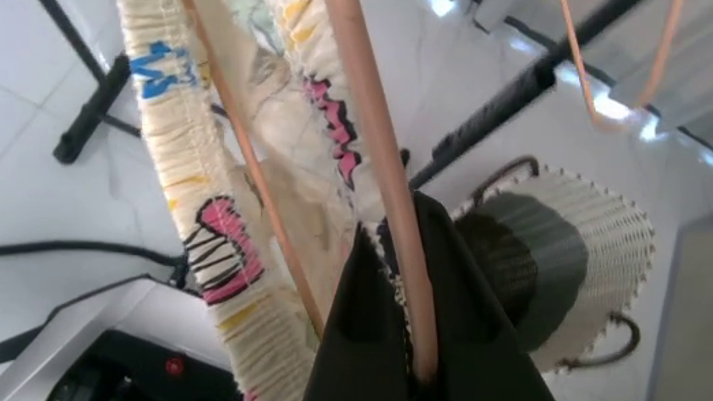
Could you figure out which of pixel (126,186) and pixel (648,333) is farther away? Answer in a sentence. Comparing pixel (648,333) and pixel (126,186), the more distant object is pixel (648,333).
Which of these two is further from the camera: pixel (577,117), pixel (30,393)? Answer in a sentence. From the camera's viewpoint, the farther of pixel (577,117) and pixel (30,393) is pixel (577,117).
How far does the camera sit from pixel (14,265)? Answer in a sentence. In this image, the depth of pixel (14,265) is roughly 0.96 m.
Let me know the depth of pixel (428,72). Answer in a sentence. The distance between the camera and pixel (428,72) comes out to 1.29 m.
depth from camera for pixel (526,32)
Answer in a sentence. In camera coordinates, pixel (526,32) has a depth of 1.37 m.
